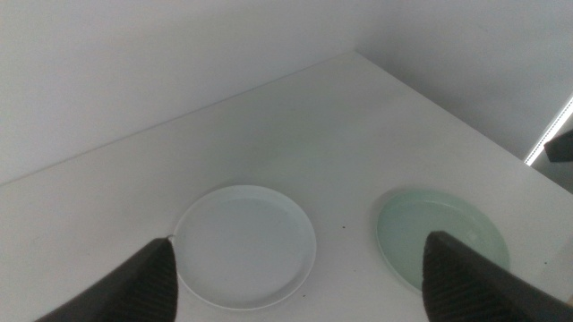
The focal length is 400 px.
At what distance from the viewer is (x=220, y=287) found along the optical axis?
509mm

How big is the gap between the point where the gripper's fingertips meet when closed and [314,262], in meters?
0.441

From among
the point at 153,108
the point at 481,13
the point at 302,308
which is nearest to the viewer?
the point at 302,308

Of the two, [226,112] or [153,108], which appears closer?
[153,108]

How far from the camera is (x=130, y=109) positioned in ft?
2.145

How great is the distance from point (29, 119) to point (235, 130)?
30.4cm

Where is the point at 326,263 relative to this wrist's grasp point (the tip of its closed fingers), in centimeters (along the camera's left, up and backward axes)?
(-4.4, -10.7, -42.9)

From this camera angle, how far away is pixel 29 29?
48.8 cm

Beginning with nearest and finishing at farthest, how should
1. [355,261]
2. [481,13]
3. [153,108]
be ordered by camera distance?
[355,261] → [153,108] → [481,13]

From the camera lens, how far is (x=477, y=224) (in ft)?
1.993

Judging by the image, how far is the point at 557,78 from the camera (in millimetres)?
743

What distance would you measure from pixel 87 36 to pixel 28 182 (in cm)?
24.0

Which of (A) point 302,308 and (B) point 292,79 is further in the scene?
(B) point 292,79

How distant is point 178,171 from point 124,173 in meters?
0.081

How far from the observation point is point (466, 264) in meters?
0.095

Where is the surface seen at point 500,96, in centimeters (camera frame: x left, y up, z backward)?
(-43.7, 14.0, -85.1)

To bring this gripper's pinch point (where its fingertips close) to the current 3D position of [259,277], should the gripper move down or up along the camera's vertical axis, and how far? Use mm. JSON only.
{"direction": "down", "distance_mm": 120}

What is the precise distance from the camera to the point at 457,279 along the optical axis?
0.320 ft

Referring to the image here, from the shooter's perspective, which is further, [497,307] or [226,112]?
[226,112]

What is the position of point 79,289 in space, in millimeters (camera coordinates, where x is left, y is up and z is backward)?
(259, -155, -498)

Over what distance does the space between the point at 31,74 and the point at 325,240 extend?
1.461 feet

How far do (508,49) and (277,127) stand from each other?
1.584ft

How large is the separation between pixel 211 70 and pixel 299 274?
0.389 meters

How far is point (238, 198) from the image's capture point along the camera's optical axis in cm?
61.3

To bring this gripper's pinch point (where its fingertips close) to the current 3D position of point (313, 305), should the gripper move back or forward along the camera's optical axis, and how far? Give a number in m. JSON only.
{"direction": "forward", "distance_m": 0.387}

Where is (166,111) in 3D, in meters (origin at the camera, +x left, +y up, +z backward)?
(0.215, 0.090, -0.705)

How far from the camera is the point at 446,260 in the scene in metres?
0.102
